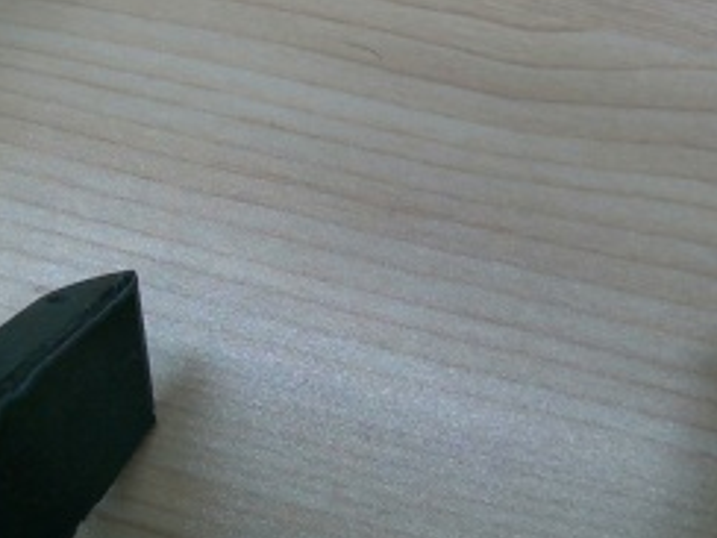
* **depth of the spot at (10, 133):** 124 millimetres
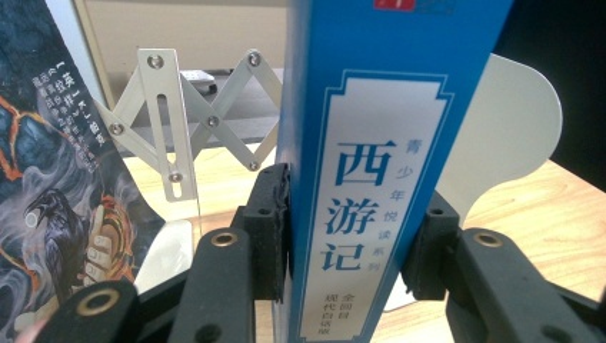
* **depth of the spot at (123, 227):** 227 millimetres
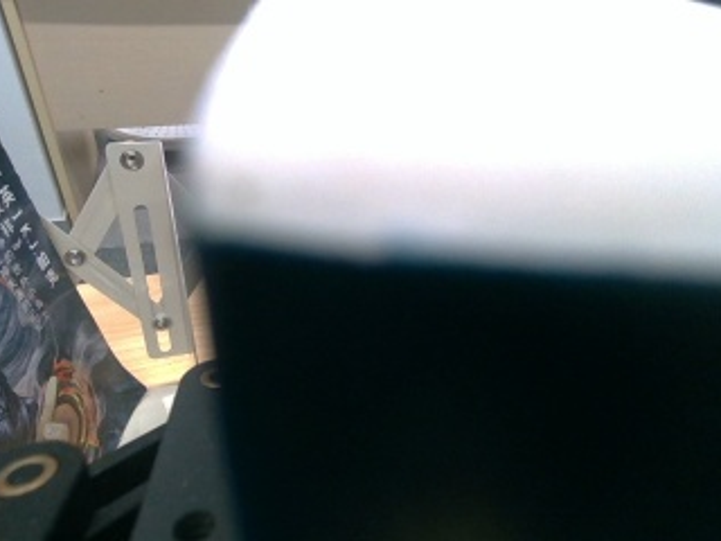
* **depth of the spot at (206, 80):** 1302 millimetres
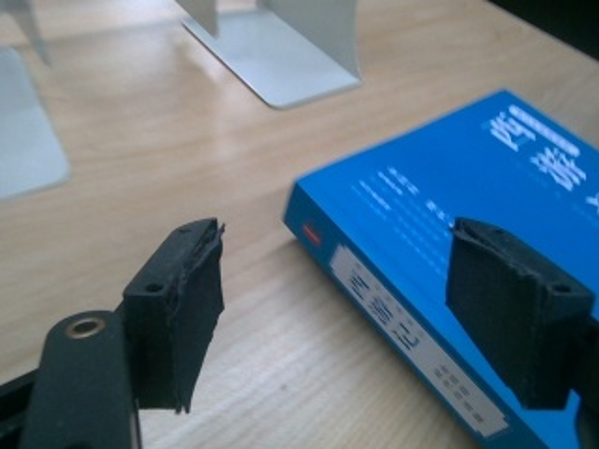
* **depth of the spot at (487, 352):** 85 millimetres
